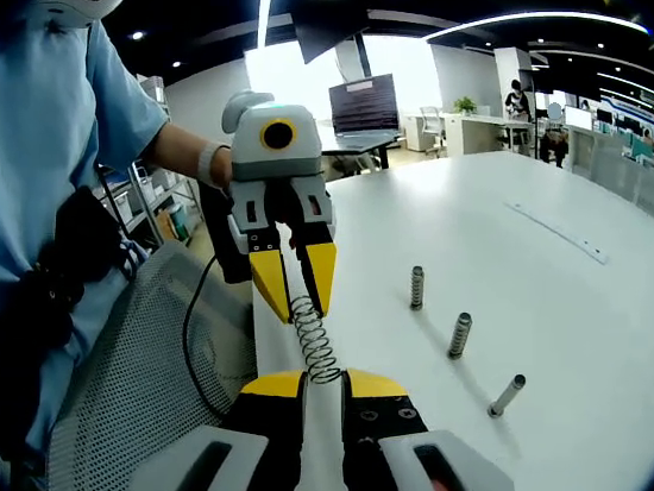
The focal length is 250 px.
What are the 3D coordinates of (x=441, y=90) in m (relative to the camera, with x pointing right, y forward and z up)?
(2.176, 3.728, 2.904)

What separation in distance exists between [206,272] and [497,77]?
6.054m

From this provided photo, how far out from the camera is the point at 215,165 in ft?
0.860

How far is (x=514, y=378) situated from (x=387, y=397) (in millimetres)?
134

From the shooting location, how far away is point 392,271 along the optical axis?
363mm

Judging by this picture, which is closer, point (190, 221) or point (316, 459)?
point (316, 459)

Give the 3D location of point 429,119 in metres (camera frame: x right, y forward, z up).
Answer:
(1.759, 3.646, 2.141)

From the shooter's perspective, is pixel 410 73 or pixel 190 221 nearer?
pixel 190 221

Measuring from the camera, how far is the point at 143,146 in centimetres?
26.0

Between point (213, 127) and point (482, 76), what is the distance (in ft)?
17.267

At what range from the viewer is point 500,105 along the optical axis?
3.705m

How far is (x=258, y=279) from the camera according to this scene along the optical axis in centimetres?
15.3

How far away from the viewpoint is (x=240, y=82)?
342.1 centimetres

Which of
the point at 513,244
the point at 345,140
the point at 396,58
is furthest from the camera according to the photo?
the point at 396,58

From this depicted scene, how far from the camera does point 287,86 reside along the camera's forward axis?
141.48 inches

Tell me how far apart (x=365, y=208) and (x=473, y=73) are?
5.299 metres

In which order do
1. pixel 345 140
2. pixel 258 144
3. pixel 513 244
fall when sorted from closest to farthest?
pixel 258 144
pixel 513 244
pixel 345 140

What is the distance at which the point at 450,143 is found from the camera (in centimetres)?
332.2

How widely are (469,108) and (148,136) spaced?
14.491 feet

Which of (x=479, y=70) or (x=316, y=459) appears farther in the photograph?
(x=479, y=70)

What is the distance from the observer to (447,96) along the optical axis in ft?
12.377

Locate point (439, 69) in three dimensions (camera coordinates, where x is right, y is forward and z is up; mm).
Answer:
(2146, 3546, 3319)

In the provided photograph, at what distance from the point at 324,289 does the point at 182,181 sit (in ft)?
12.575
